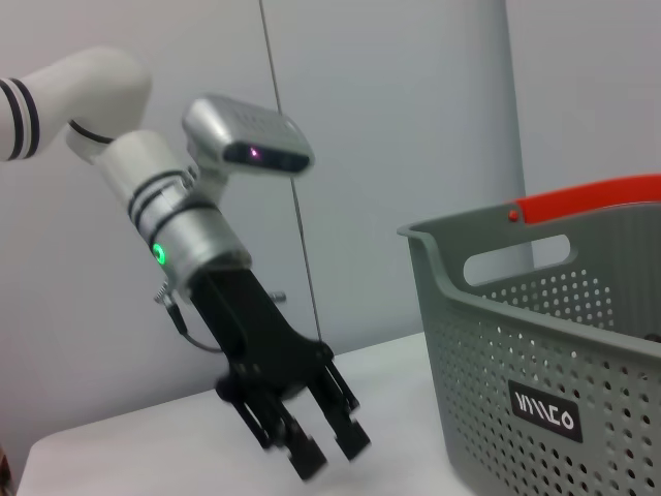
[INFO] point (305, 132) z distance from camera (m): 0.839
[INFO] depth of point (221, 293) (m): 0.450
[INFO] depth of point (244, 239) (m): 0.832
[INFO] distance from camera to point (587, 452) (m): 0.326
